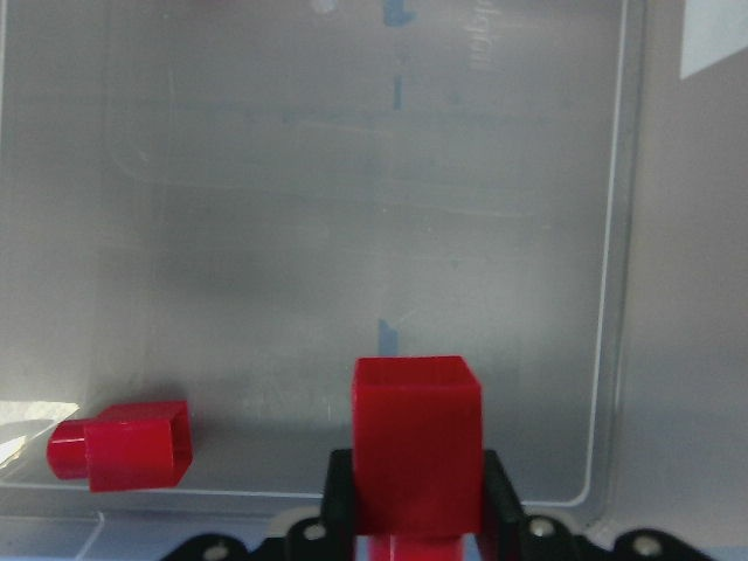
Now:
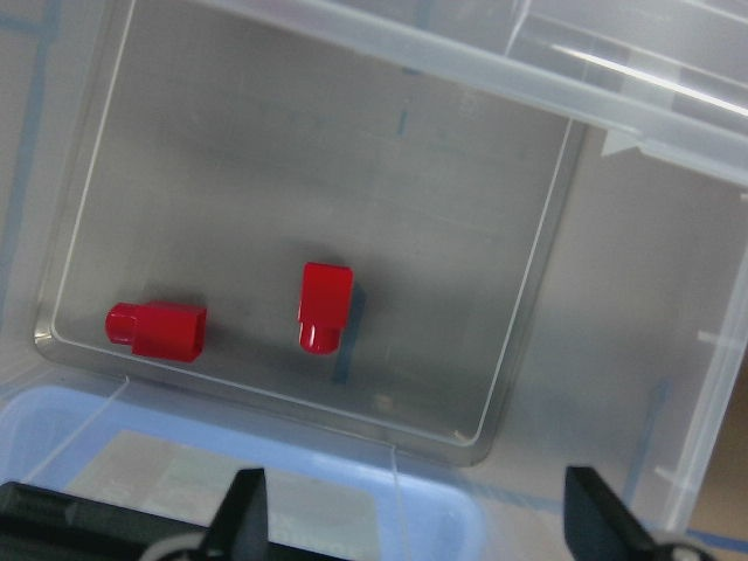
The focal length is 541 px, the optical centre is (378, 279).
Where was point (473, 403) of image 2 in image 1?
[571, 448]
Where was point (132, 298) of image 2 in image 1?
[83, 407]
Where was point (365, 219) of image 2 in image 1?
[375, 233]
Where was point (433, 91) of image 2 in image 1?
[430, 42]
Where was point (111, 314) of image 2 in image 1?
[53, 442]
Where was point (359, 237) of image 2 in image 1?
[372, 259]
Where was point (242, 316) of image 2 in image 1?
[237, 399]
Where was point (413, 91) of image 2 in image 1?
[403, 48]
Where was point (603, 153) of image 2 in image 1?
[682, 74]
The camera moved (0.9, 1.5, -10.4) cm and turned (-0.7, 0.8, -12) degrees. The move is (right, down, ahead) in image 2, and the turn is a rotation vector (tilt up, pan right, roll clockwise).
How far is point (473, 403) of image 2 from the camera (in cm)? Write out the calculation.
Same point in image 1: (571, 448)
Lens distortion: small
Without the rotation = (571, 448) rotated by (0.7, -0.8, 12) degrees = (524, 475)
Parallax in y = 475 - 403 = 72 px
Pixels from centre = 475 - 279 = 196 px
Depth = (focal length * move down - pixels from centre * move ahead) / parallax = (541 * 1.5 - 196 * (-10.4)) / 72 = (811.5 - (-2038.4)) / 72 = 2849.9 / 72 = 39.6 cm
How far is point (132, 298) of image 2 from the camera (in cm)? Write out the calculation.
Same point in image 1: (83, 407)
Lens distortion: small
Without the rotation = (83, 407) rotated by (0.7, -0.8, 12) degrees = (54, 336)
Parallax in x = 54 - 132 = -78 px
Pixels from centre = 54 - 378 = -324 px
Depth = (focal length * move right - pixels from centre * move ahead) / parallax = (541 * 0.9 - (-324) * (-10.4)) / (-78) = (486.9 - 3369.6) / (-78) = -2882.7 / (-78) = 37.0 cm
